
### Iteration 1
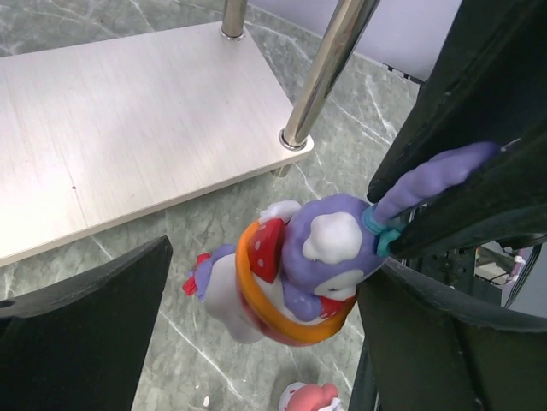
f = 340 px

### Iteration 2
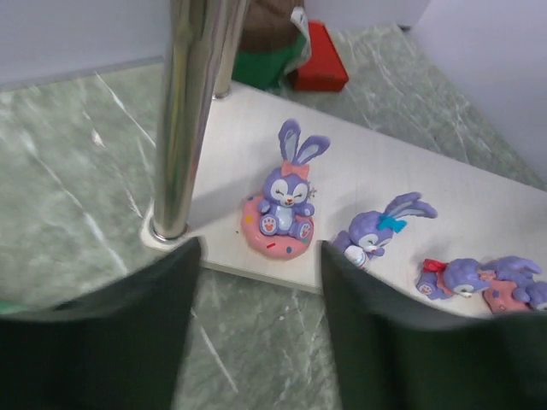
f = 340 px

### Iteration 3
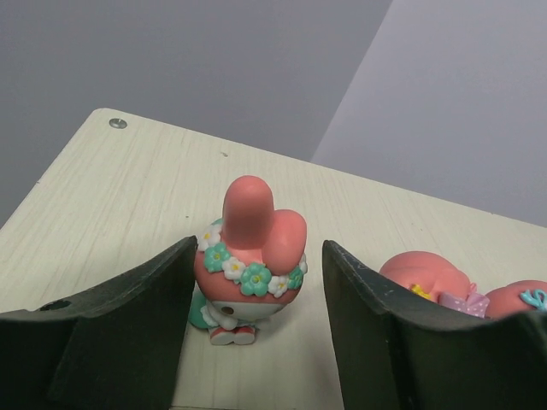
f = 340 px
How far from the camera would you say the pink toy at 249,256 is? Approx. 116 mm.
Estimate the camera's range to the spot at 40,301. Approx. 131 mm.
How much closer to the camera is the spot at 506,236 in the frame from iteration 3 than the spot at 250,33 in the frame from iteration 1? 176 mm.
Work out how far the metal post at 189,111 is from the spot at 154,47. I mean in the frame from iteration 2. Approx. 342 mm.
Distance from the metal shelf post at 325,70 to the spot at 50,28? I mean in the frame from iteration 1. Approx. 382 mm.
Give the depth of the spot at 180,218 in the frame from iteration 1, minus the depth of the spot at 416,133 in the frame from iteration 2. -152 mm.
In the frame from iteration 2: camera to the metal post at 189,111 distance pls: Approx. 143 mm.
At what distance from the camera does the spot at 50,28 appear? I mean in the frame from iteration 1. Approx. 422 mm.
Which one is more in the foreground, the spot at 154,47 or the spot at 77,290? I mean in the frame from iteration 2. The spot at 77,290.
